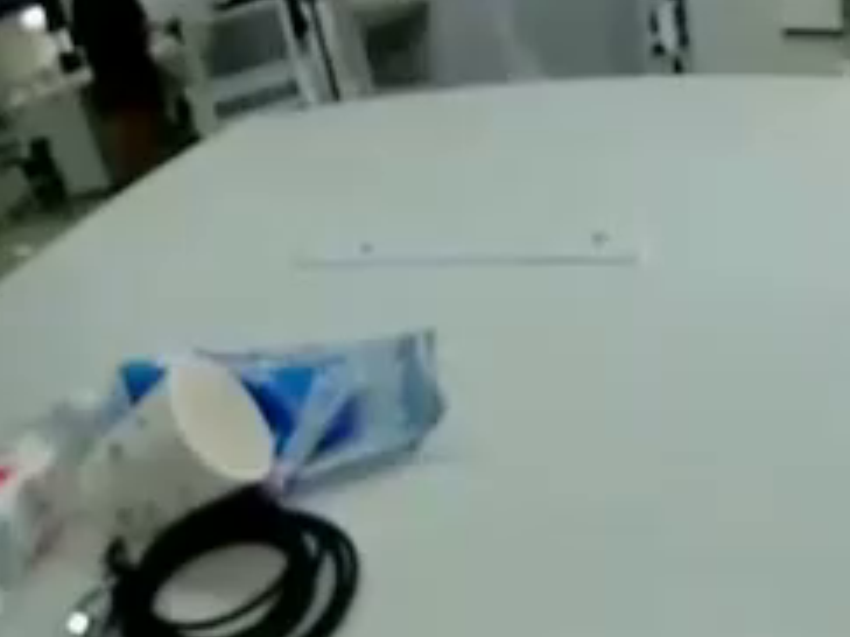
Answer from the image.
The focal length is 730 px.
Prompt: To move the view from the white paper cup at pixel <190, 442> over to the blue plastic packet at pixel <351, 407>, should the camera pan left or right? Answer in JSON.
Response: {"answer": "right"}

Prompt: Moving the blue plastic packet at pixel <351, 407> only sideways to close the gap with the white paper cup, does it go right or left? Answer in JSON.
Response: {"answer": "left"}

